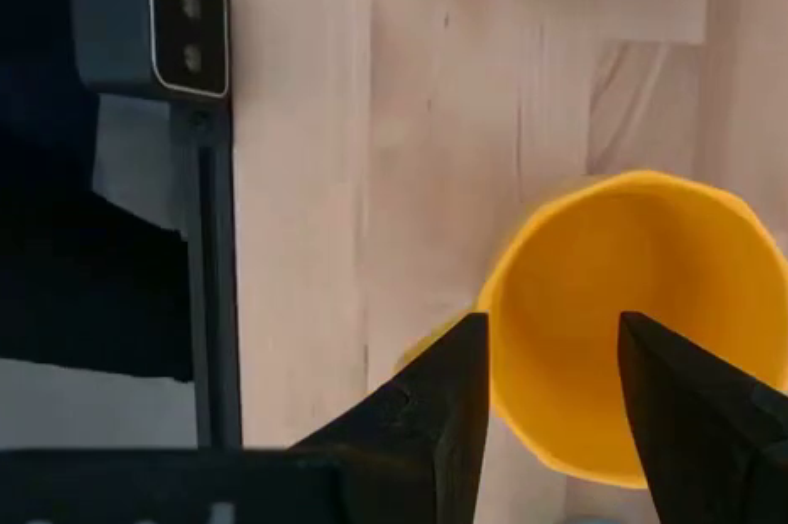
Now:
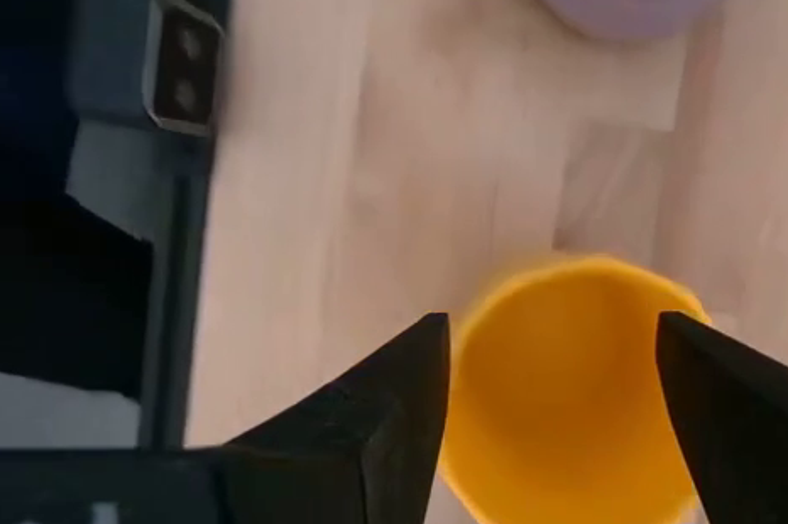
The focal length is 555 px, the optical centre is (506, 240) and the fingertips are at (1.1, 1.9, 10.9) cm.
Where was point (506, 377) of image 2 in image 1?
[550, 314]
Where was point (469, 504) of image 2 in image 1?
[527, 441]
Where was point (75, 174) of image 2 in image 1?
[101, 159]
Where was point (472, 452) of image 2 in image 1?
[523, 387]
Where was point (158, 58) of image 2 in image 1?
[155, 22]
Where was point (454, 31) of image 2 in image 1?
out of view
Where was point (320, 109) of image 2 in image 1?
[331, 60]
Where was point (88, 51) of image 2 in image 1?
[90, 22]
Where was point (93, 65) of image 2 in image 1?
[97, 35]
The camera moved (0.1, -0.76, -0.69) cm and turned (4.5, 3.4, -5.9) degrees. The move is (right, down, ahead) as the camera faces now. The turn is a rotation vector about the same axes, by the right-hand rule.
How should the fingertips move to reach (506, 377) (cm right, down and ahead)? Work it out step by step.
In image 1: (550, 314)
Lens distortion: small
Without the rotation = (550, 314) rotated by (-4.5, -3.4, 5.9) degrees = (507, 361)
Shift in y = 361 − 377 = -16 px
Pixels from centre = 361 − 240 = 121 px
Depth = (focal length × move down − pixels from centre × move ahead) ÷ shift = (555 × (-0.76) − 121 × (-0.69)) ÷ (-16) = (-421.8 − (-83.49)) ÷ (-16) = -338.31 ÷ (-16) = 21.1 cm
Right of the camera = (x − centre x) × depth ÷ focal length = (506 − 506) × 21.1 ÷ 555 = 0.0 cm
Down from the camera = (y − centre y) × depth ÷ focal length = (377 − 240) × 21.1 ÷ 555 = 5.2 cm
From the fingertips = (right, down, depth) − fingertips = (0.0, 5.2, 21.1) − (1.1, 1.9, 10.9) = (-1.1, 3.3, 10.2) cm
Between the fingers? no
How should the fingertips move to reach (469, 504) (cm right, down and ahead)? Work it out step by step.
In image 1: (527, 441)
Lens distortion: small, but the parallax is too slight for a reliable depth
Estimated depth ≈ 15.3 cm
Right of the camera = (x − centre x) × depth ÷ focal length = (469 − 506) × 15.3 ÷ 555 = -1.0 cm
Down from the camera = (y − centre y) × depth ÷ focal length = (504 − 240) × 15.3 ÷ 555 = 7.3 cm
From the fingertips = (right, down, depth) − fingertips = (-1.0, 7.3, 15.3) − (1.1, 1.9, 10.9) = (-2.1, 5.4, 4.4) cm
Between the fingers? no
